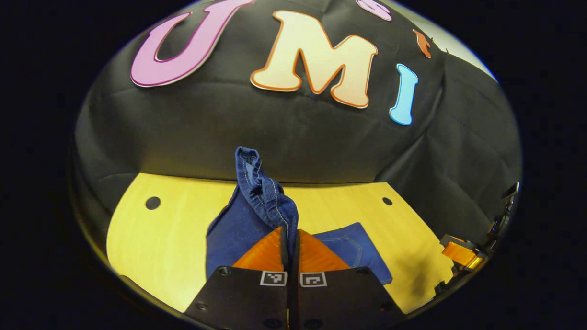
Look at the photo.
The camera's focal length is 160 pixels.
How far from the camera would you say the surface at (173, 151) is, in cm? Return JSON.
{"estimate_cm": 37.4}
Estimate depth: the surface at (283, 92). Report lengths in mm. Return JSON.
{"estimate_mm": 324}
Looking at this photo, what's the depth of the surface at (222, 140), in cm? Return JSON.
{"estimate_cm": 38.4}
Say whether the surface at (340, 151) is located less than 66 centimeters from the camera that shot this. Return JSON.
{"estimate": true}
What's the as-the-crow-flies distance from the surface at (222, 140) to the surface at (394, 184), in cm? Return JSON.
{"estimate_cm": 79.8}
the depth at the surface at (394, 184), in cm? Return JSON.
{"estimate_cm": 66.8}
